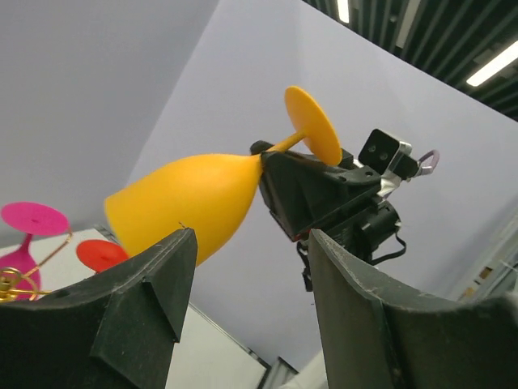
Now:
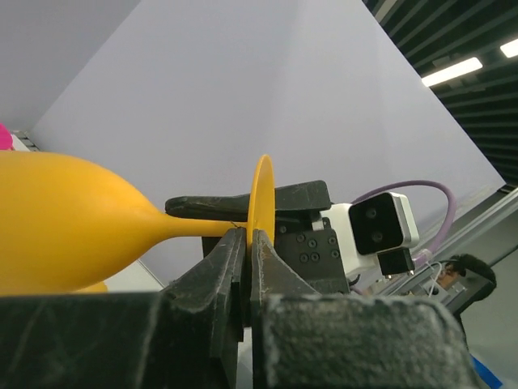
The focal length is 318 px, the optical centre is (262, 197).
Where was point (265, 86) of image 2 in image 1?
[287, 132]
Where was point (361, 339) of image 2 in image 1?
on the gripper
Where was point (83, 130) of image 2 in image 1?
hidden
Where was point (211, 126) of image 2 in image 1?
hidden
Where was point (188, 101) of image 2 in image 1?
hidden
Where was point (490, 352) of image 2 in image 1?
out of view
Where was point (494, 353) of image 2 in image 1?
out of view
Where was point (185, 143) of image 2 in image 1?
hidden
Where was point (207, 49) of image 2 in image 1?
[230, 116]
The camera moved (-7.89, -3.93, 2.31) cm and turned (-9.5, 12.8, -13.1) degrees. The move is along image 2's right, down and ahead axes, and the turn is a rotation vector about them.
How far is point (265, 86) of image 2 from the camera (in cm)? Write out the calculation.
In image 1: (287, 132)
Lens distortion: small
With the camera's turn undone = (287, 132) rotated by (9.5, -12.8, 13.1) degrees = (237, 74)
Parallax in x = 237 - 265 = -28 px
Pixels from centre = 237 - 262 = -25 px
Depth = (focal length * move right - pixels from centre * move ahead) / parallax = (318 * (-7.89) - (-25) * 2.31) / (-28) = (-2509.02 - (-57.75)) / (-28) = -2451.27 / (-28) = 87.5 cm
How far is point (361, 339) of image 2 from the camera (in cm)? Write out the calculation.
In image 1: it moves with the camera, so can't triangulate
Depth: about 3.1 cm
